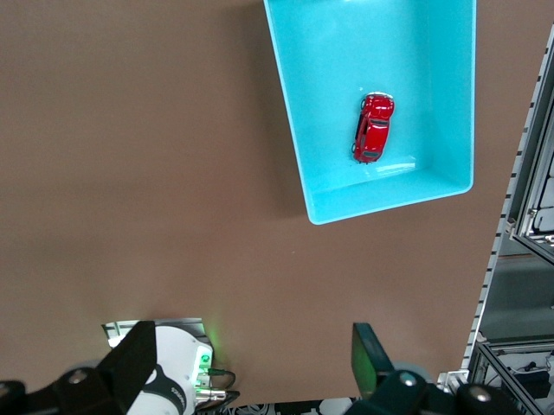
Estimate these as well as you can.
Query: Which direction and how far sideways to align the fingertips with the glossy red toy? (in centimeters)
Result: 16.3 cm right
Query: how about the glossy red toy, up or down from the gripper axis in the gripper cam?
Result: up
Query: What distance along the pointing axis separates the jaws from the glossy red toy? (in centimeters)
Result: 36.1 cm
